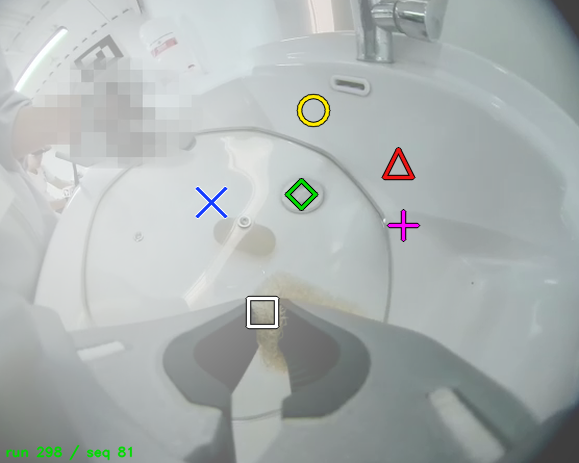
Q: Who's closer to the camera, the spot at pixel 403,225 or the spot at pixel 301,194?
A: spot at pixel 403,225
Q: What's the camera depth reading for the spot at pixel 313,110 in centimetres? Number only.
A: 18.9
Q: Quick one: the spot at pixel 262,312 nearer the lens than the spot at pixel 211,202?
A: Yep.
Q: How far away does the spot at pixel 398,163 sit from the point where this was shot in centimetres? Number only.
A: 14.3
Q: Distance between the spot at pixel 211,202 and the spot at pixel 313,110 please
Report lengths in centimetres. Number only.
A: 21.4
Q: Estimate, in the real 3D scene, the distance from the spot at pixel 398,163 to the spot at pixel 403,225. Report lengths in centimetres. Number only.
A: 6.9
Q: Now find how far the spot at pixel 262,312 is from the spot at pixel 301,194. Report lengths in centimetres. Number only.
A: 16.9
